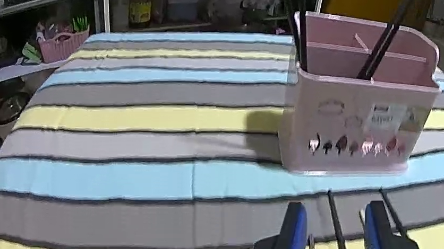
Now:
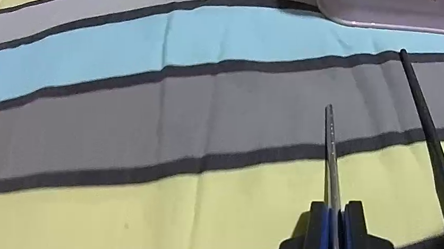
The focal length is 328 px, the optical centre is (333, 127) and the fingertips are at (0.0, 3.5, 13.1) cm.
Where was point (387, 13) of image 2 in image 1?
[324, 165]
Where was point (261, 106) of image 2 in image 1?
[247, 222]
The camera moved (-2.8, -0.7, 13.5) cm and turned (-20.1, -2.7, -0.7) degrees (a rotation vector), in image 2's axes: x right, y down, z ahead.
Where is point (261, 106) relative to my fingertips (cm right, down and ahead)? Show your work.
Same point in image 1: (247, 222)
Lens distortion: small
Without the rotation = (247, 222) rotated by (20.1, 2.7, 0.7) degrees = (266, 103)
Shift in x = 266 - 261 = 5 px, too small to triangulate
Estimated depth ~ 14.5 cm
Right of the camera = (x - centre x) * depth / focal length = (261 - 333) * 14.5 / 328 = -3.2 cm
Down from the camera = (y - centre y) * depth / focal length = (106 - 127) * 14.5 / 328 = -0.9 cm
From the fingertips = (right, down, depth) - fingertips = (-3.2, -0.9, 14.5) - (0.0, 3.5, 13.1) = (-3.2, -4.4, 1.4) cm
Would closing now pinch that exact spot? no
